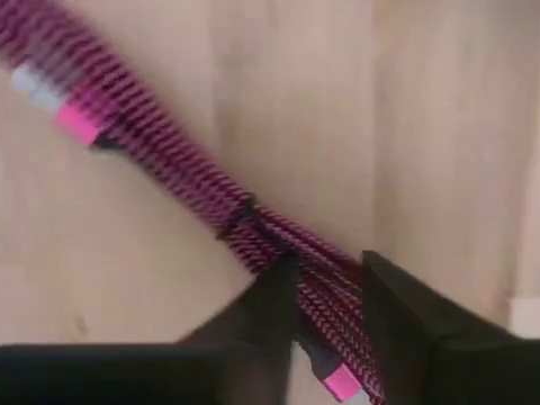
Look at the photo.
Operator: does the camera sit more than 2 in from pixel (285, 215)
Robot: yes
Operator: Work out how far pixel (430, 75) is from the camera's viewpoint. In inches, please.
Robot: 4 in
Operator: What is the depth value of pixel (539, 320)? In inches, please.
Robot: 4 in
